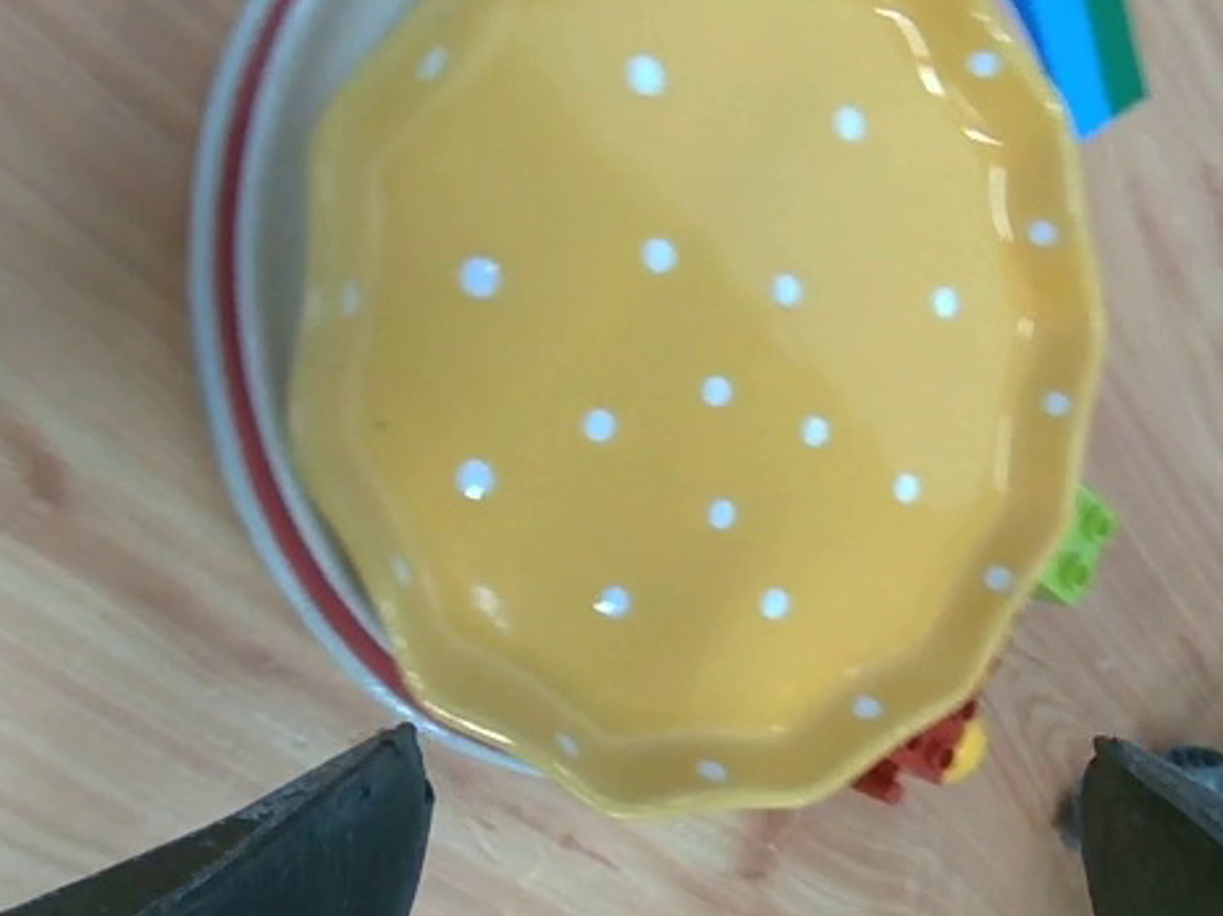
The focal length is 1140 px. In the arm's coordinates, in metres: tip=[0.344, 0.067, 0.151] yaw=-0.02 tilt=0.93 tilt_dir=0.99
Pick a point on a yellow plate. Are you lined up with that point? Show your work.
Yellow plate: at (699, 347)
Going straight down, the gripper lands at: (485, 657)
Offset right in the image ~ 0.048 m
Offset up in the image ~ 0.062 m
Image right, in the arm's axes = (cos(yaw), sin(yaw)) = (cos(-0.02), sin(-0.02)) = (1.000, -0.020)
Image up, in the arm's axes = (-sin(yaw), cos(yaw)) = (0.020, 1.000)
Move = offset right * image right + offset up * image up = 0.048 * (1.000, -0.020) + 0.062 * (0.020, 1.000) = (0.049, 0.061) m
Goal = tip + move = (0.344, 0.067) + (0.049, 0.061) = (0.393, 0.128) m
Length of the move = sqrt(0.049**2 + 0.061**2) = 0.078 m
Lined up (within 0.02 m)? 0.078 >= 0.02, so no
